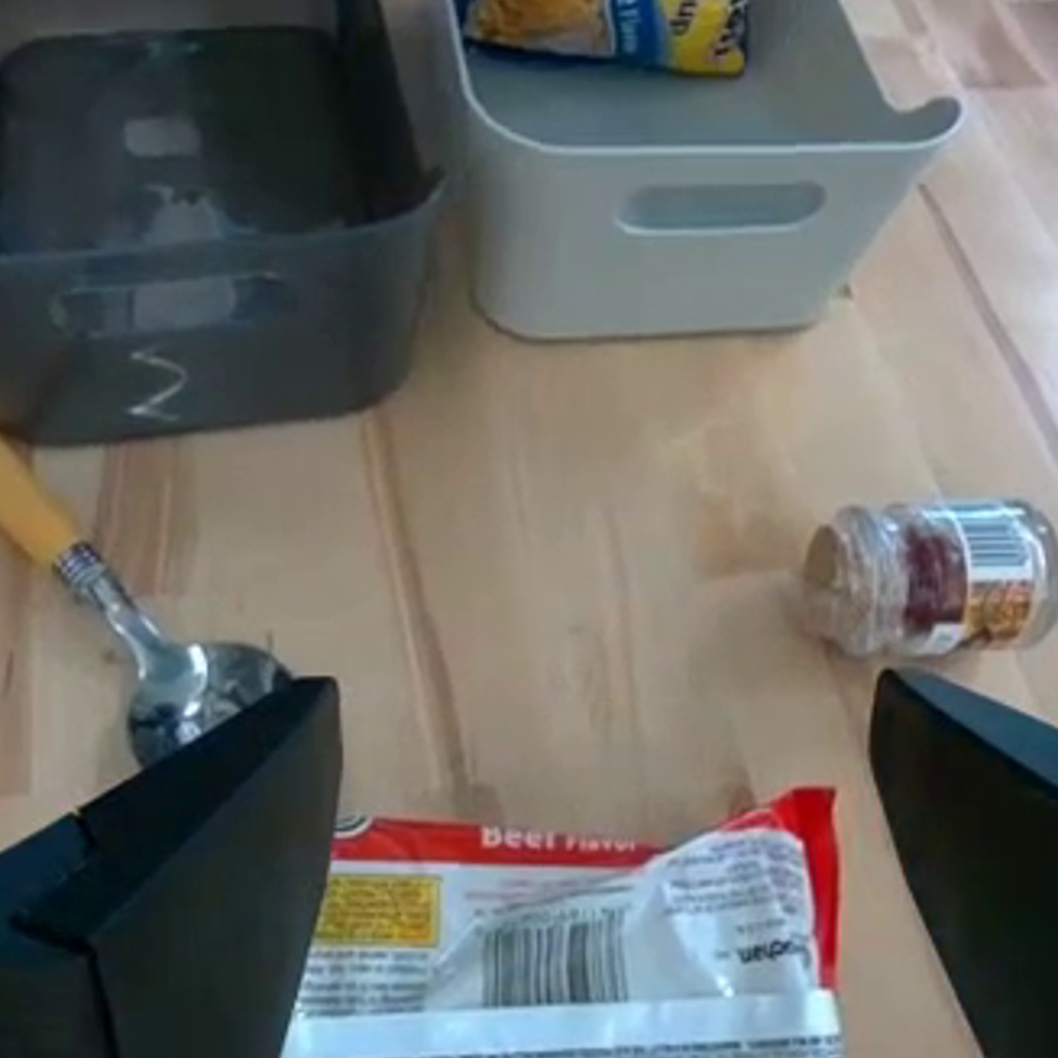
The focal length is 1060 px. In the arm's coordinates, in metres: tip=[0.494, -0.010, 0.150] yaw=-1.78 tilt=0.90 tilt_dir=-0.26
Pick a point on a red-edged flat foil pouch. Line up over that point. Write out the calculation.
Red-edged flat foil pouch: pixel (571, 930)
Where the gripper would land: (548, 956)
Gap right in the picture ≈ 0.005 m
Gap up in the picture ≈ 0.005 m
Picture right, in the arm's axes = (cos(yaw), sin(yaw)) = (cos(-1.78), sin(-1.78)) = (-0.208, -0.978)
Picture up, in the arm's axes = (-sin(yaw), cos(yaw)) = (0.978, -0.208)
Move = gap right · picture right + gap up · picture up = 0.005 · (-0.208, -0.978) + 0.005 · (0.978, -0.208) = (0.004, -0.006) m
Goal = tip + move = (0.494, -0.010) + (0.004, -0.006) = (0.498, -0.016) m
Length of the move = √(0.004² + (-0.006)²) = 0.007 m
Lined up before moving (within 0.02 m)? 0.007 < 0.02, so yes
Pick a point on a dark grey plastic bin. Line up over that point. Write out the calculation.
Dark grey plastic bin: pixel (134, 202)
Where the gripper would land: (548, 956)
Gap right in the picture ≈ -0.133 m
Gap up in the picture ≈ 0.236 m
Picture right, in the arm's axes = (cos(yaw), sin(yaw)) = (cos(-1.78), sin(-1.78)) = (-0.208, -0.978)
Picture up, in the arm's axes = (-sin(yaw), cos(yaw)) = (0.978, -0.208)
Move = gap right · picture right + gap up · picture up = -0.133 · (-0.208, -0.978) + 0.236 · (0.978, -0.208) = (0.258, 0.081) m
Goal = tip + move = (0.494, -0.010) + (0.258, 0.081) = (0.752, 0.071) m
Length of the move = √(0.258² + 0.081²) = 0.270 m
Lined up before moving (within 0.02 m)? 0.270 ≥ 0.02, so no
